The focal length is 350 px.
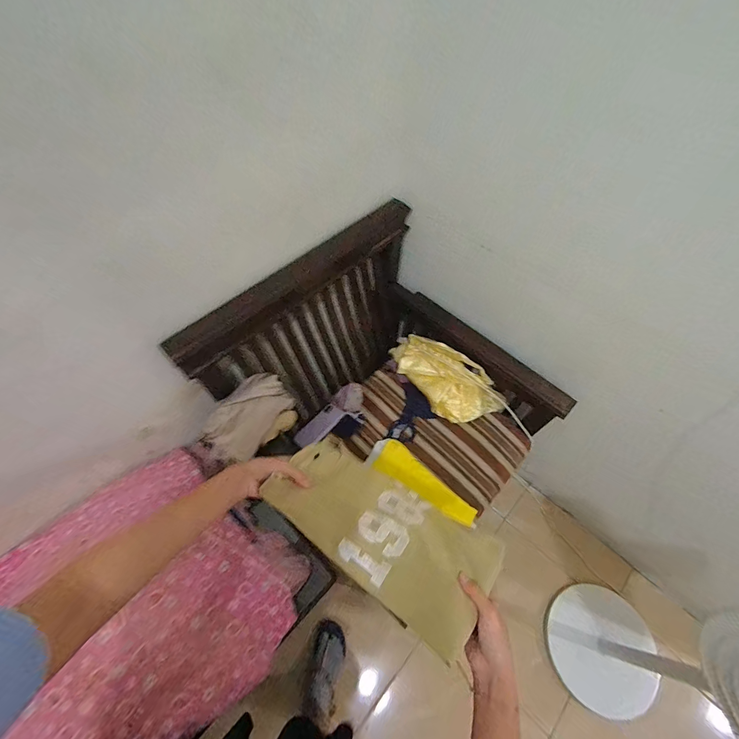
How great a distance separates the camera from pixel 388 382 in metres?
1.100

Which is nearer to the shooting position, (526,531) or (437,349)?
(437,349)

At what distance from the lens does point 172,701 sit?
0.563 meters

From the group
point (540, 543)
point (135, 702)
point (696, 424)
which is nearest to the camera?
point (135, 702)

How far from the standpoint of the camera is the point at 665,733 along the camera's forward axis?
98.4 centimetres

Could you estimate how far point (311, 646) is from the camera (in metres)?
1.058

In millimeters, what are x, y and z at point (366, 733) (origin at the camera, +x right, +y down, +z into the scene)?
(-7, 1008, 967)

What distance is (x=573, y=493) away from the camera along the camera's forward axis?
3.682 feet

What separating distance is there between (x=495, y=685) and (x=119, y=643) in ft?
1.930

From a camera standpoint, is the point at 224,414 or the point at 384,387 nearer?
the point at 224,414

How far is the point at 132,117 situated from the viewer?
364 millimetres

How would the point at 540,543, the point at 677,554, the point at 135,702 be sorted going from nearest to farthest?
1. the point at 135,702
2. the point at 677,554
3. the point at 540,543

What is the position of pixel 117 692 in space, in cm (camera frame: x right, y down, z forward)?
(-39.5, 50.6, 54.7)

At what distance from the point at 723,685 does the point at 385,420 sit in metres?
0.849

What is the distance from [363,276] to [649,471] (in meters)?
0.884

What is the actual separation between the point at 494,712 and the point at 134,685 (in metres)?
0.554

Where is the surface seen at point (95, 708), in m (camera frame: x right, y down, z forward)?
(-0.420, 0.520, 0.537)

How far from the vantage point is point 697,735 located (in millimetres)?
955

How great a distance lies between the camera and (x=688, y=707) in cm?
97.6

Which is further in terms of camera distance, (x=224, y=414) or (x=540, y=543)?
(x=540, y=543)

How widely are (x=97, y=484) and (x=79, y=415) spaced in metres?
0.206

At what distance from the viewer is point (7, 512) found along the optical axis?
685mm

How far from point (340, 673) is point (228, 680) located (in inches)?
24.38
